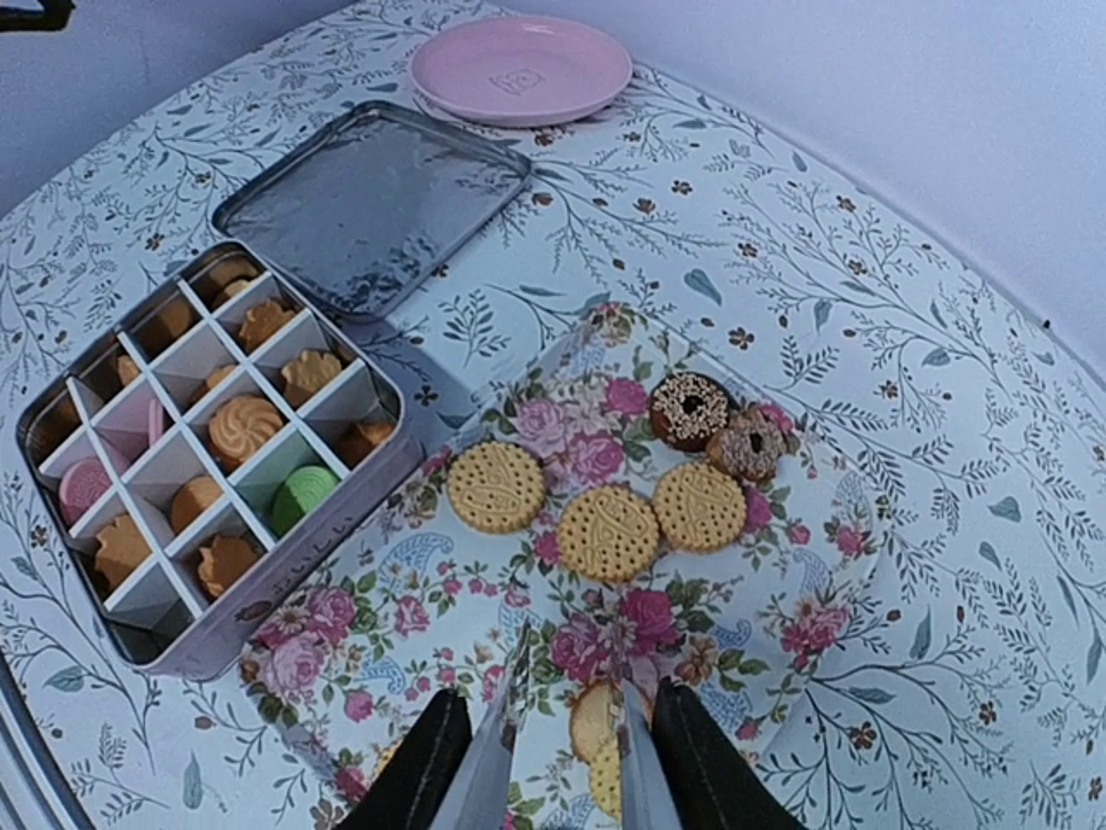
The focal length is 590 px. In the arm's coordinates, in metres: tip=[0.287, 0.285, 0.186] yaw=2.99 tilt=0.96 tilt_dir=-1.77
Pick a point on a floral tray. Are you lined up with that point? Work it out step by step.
Floral tray: at (417, 606)
Spot straight below the gripper: (540, 716)
Offset right in the image ≈ -0.057 m
Offset up in the image ≈ 0.051 m
Image right, in the arm's axes = (cos(yaw), sin(yaw)) = (cos(2.99), sin(2.99)) = (-0.989, 0.151)
Image up, in the arm's axes = (-sin(yaw), cos(yaw)) = (-0.151, -0.989)
Move = offset right * image right + offset up * image up = -0.057 * (-0.989, 0.151) + 0.051 * (-0.151, -0.989) = (0.049, -0.059) m
New position = tip + move = (0.287, 0.285) + (0.049, -0.059) = (0.336, 0.226) m
Distance to move = sqrt(0.049^2 + (-0.059)^2) = 0.077 m
Lined up (within 0.02 m)? 0.077 >= 0.02, so no
